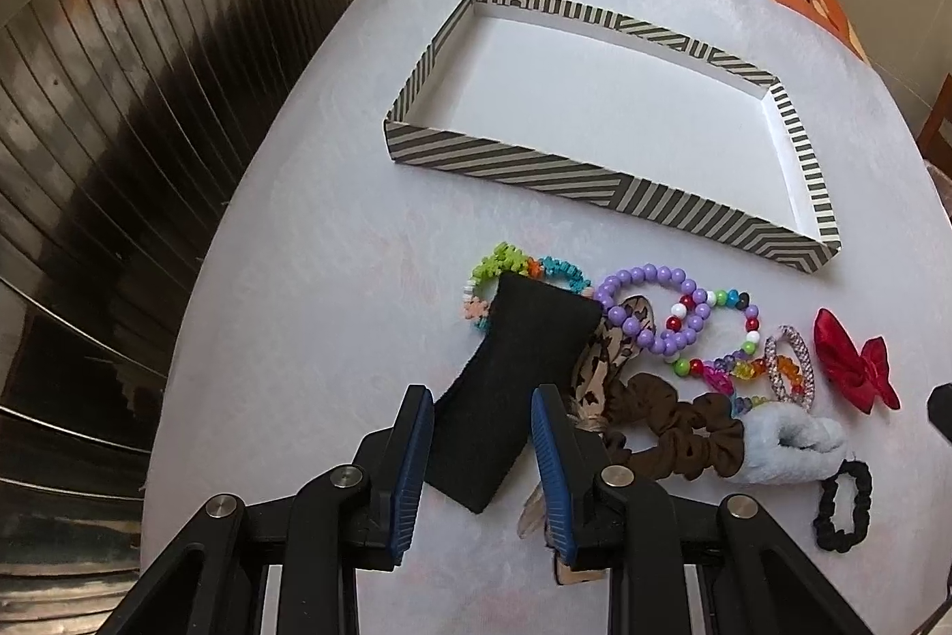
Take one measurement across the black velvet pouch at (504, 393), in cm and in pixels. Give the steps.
Actual span ≈ 10.5 cm
Edge pixels: (452, 498), (558, 287)
Span in pixels = √((558 - 452)² + (498 - 287)²) = 236 px
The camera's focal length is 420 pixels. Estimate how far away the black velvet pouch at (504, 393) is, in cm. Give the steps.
Depth = focal length × actual span / span in pixels = 420 × 10.5 / 236 = 18.7 cm
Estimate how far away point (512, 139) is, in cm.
27.8
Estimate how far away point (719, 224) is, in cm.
23.5
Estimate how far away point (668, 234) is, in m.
0.252
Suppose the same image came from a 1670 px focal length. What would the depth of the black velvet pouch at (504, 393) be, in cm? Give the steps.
Depth = focal length × actual span / span in pixels = 1670 × 10.5 / 236 = 74.3 cm
